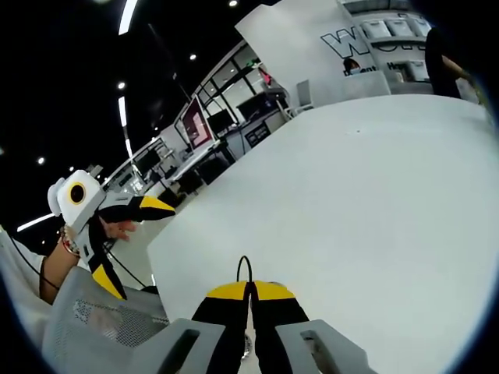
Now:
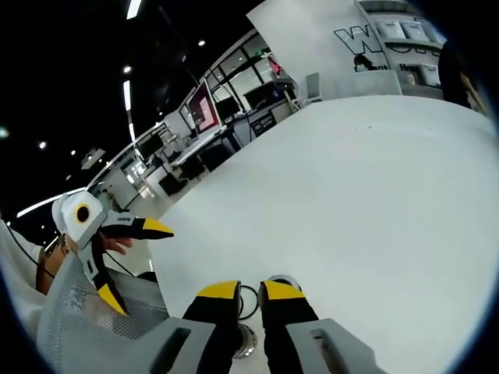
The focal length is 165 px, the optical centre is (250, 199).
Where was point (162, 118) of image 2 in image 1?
[158, 133]
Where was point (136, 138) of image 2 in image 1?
[133, 154]
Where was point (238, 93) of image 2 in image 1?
[231, 105]
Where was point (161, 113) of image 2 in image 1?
[156, 128]
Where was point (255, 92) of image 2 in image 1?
[248, 103]
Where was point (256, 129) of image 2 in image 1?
[251, 141]
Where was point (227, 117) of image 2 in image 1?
[221, 130]
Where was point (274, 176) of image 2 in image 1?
[268, 185]
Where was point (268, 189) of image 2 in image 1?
[264, 198]
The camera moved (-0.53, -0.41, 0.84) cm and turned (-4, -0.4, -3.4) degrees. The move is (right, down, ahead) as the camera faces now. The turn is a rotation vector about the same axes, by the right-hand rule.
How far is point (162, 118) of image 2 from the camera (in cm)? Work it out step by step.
Same point in image 1: (158, 133)
Lens distortion: too large to triangulate
Depth by eye ~ 395.9 cm
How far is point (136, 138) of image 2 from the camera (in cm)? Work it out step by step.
Same point in image 1: (133, 154)
Lens distortion: too large to triangulate
Depth by eye ~ 368.1 cm
